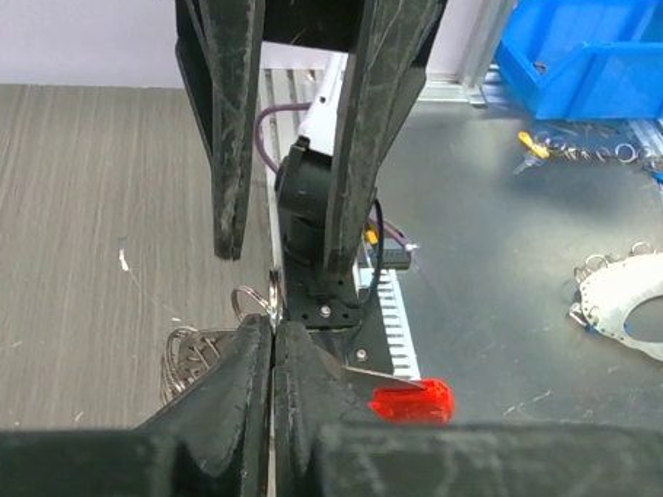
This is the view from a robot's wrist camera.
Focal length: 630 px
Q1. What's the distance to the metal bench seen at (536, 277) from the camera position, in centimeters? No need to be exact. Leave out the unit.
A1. 69

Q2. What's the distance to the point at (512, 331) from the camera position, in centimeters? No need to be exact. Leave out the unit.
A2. 64

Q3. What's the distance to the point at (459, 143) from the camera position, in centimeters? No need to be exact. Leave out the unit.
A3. 82

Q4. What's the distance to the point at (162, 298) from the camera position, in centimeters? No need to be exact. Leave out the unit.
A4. 61

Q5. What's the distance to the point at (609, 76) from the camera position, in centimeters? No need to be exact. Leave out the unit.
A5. 82

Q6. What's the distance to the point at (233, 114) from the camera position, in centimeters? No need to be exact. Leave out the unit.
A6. 13

